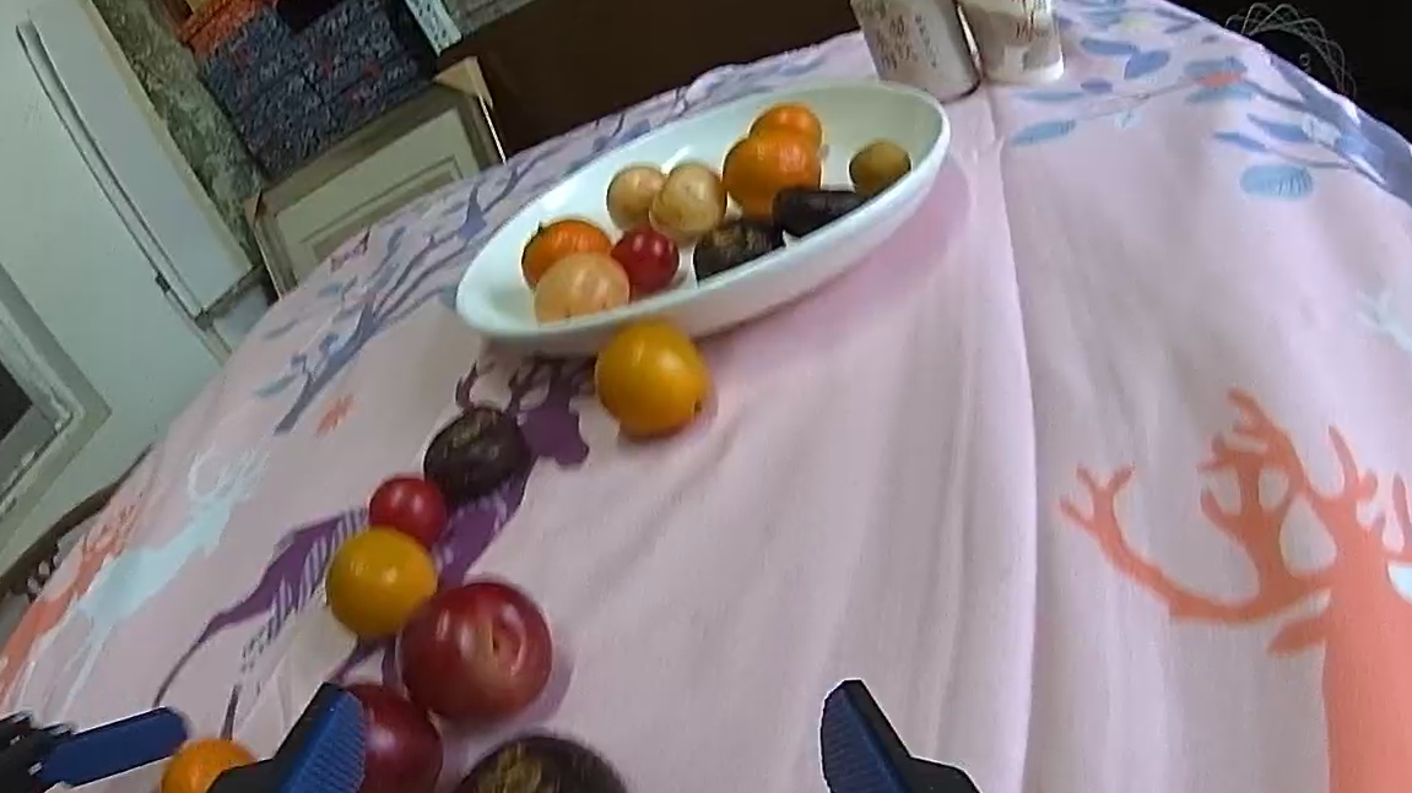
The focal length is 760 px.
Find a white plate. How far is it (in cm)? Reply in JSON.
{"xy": [860, 112], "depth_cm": 35.4}
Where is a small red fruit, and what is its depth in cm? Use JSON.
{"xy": [410, 505], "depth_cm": 26.7}
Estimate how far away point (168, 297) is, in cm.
138.3
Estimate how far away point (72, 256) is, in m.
1.183
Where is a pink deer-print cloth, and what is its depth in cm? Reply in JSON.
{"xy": [1167, 472], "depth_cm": 14.9}
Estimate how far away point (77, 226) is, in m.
1.188
